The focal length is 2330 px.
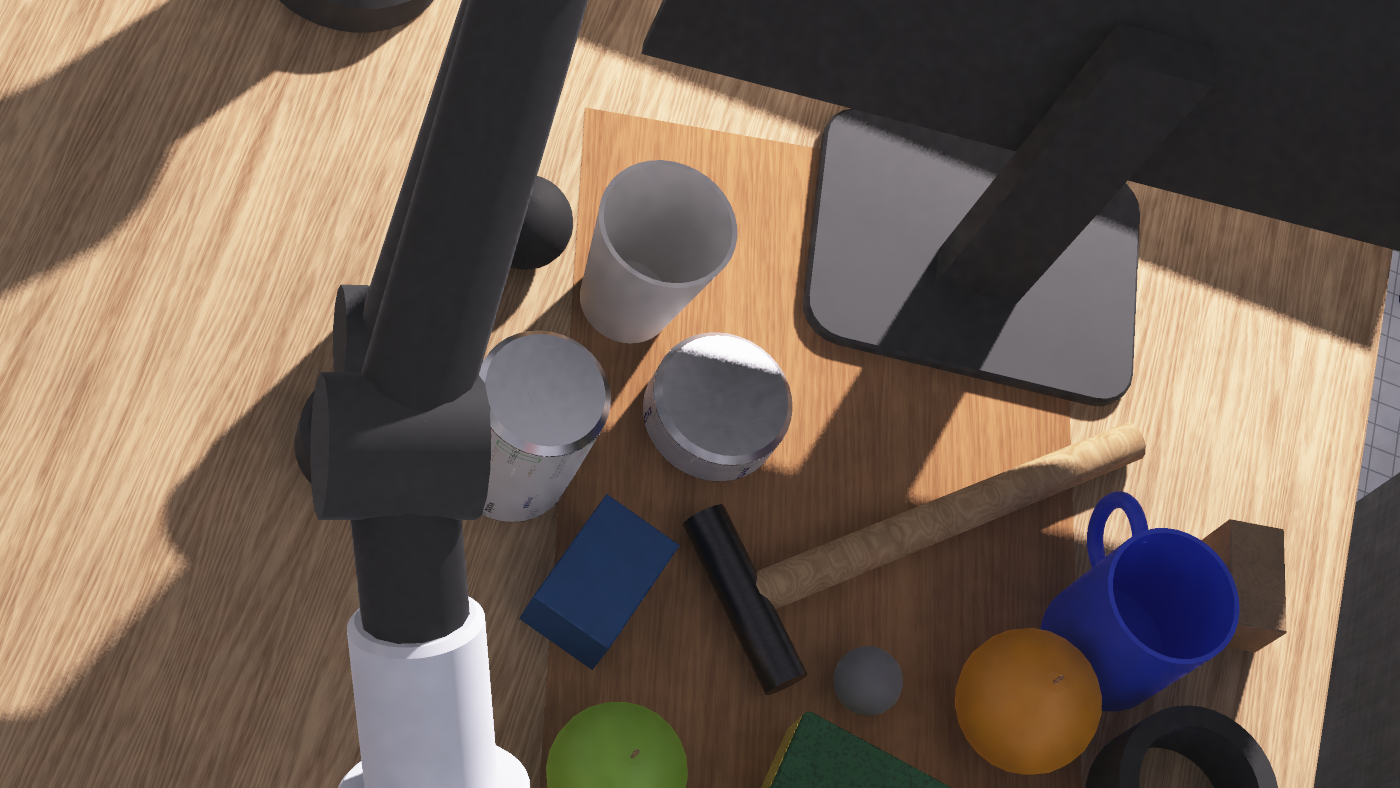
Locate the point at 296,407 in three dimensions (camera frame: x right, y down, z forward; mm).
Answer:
(-230, 8, 1329)

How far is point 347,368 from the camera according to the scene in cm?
116.5

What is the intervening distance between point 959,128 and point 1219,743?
39.0cm

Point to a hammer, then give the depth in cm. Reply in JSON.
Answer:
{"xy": [877, 545], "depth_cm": 136.4}

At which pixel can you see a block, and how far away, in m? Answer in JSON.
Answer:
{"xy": [599, 582], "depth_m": 1.291}

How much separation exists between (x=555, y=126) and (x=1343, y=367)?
0.544 m

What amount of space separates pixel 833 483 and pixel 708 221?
6.99 inches

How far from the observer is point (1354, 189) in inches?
53.52

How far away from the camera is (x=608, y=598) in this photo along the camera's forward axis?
1.288m

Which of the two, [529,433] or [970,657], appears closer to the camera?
[529,433]

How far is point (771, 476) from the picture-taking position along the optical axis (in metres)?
1.392

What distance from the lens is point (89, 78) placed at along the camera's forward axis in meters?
1.376

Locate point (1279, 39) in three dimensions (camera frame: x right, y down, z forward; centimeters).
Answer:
(30.8, -18.9, 123.8)

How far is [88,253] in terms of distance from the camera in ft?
4.370

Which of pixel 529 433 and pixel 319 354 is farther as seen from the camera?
pixel 319 354

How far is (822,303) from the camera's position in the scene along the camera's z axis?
4.718 ft

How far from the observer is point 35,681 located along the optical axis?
48.34 inches

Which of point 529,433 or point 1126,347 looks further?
point 1126,347

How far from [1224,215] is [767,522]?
16.20 inches
